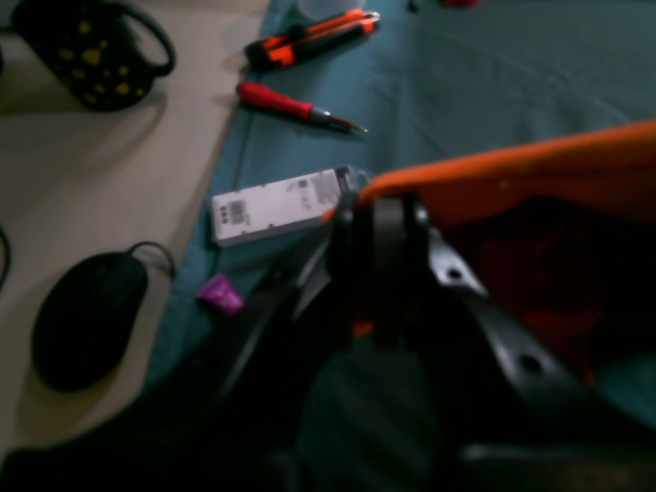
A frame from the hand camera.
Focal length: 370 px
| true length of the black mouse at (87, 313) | 10.4 centimeters |
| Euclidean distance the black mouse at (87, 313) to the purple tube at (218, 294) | 8.8 centimeters |
